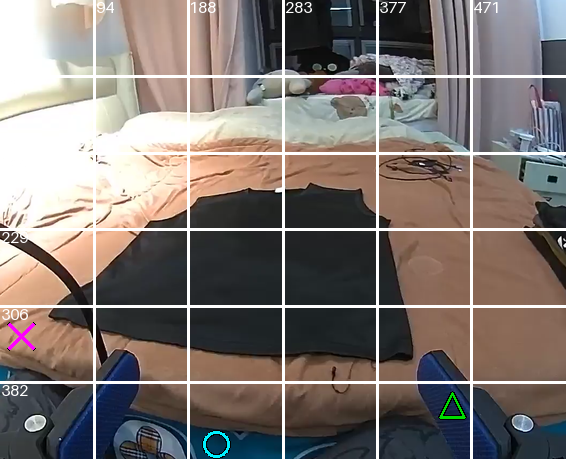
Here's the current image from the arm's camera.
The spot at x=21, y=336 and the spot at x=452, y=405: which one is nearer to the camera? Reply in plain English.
In this photo, of the spot at x=21, y=336 and the spot at x=452, y=405, the one closer to the camera is the spot at x=452, y=405.
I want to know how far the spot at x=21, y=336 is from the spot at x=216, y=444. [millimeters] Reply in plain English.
As the crow flies, the spot at x=21, y=336 to the spot at x=216, y=444 is 214mm.
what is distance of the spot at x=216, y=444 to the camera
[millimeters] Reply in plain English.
Seen from the camera, the spot at x=216, y=444 lies at a depth of 231mm.
